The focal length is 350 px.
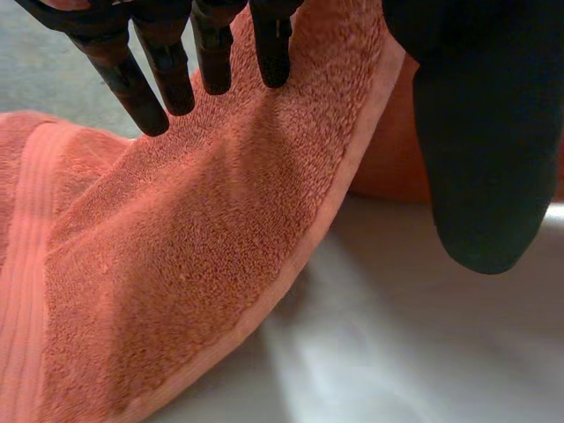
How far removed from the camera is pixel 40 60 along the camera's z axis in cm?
54.1

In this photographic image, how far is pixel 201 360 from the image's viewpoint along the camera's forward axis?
168 millimetres

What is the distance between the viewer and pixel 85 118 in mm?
593

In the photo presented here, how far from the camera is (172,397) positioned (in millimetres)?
168

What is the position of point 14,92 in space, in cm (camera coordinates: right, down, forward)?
(-42.9, -19.6, 54.8)

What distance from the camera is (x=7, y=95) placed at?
21.54 inches

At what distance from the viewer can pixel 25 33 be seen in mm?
522

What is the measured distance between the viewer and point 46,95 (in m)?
0.563

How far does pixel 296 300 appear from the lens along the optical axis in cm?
22.4

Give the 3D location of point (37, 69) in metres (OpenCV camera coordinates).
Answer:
(-0.390, -0.231, 0.544)

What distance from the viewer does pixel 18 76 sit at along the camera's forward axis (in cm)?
54.1

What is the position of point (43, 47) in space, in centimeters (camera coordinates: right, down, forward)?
(-37.2, -26.1, 53.4)
